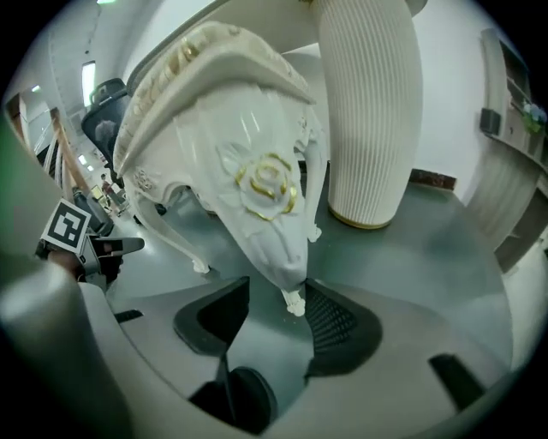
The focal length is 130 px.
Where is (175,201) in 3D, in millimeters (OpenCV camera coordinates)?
(-870, -138, 970)

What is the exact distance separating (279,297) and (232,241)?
0.29 m

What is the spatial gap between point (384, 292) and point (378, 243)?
0.17m

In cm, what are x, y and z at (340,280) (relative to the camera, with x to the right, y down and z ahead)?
(18.8, 18.3, 33.0)

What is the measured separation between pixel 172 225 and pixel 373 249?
1.05 metres

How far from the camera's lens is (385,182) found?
0.30m

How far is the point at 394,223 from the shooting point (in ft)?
1.34

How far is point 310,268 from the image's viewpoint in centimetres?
37.7

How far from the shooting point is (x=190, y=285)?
39.5cm

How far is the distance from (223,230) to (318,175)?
0.46m

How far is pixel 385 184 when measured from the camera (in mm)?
305

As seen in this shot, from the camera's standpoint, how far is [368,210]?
1.254 feet

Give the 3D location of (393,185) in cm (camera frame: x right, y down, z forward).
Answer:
(35.0, -9.5, 29.9)

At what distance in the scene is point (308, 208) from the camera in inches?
13.46

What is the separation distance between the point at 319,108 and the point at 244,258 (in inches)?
33.01

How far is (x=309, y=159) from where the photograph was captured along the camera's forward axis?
26.7 cm

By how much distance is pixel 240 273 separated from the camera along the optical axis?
0.39m
